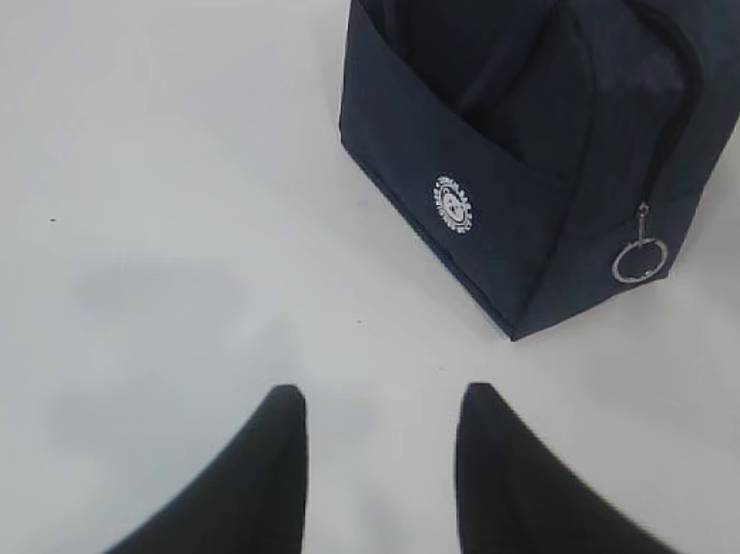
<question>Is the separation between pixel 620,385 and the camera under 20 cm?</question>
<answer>No</answer>
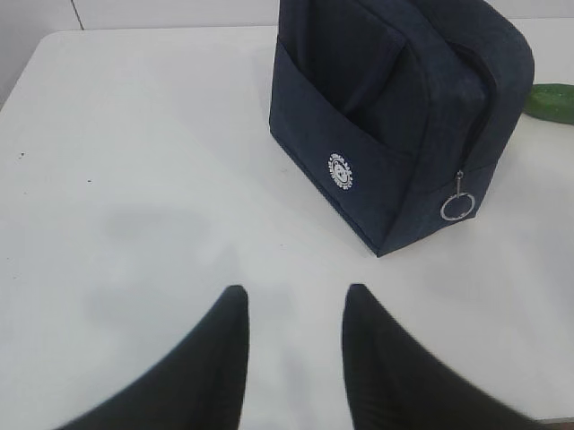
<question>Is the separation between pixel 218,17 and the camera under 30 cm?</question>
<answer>No</answer>
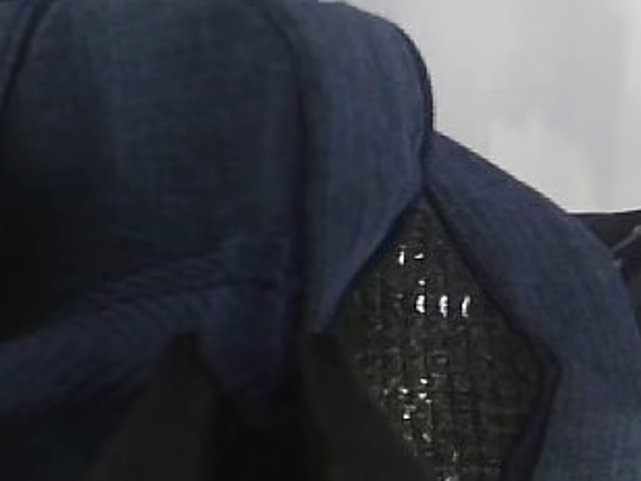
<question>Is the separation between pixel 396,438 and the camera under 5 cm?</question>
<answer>No</answer>
